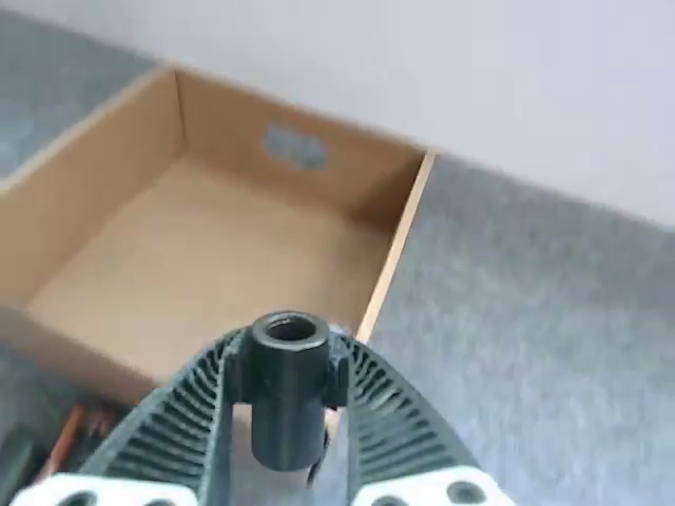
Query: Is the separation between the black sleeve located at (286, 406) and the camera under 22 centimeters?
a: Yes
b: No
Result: a
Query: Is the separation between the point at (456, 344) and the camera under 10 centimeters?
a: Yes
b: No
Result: b
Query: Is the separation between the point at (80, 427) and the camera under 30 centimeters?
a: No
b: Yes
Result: b
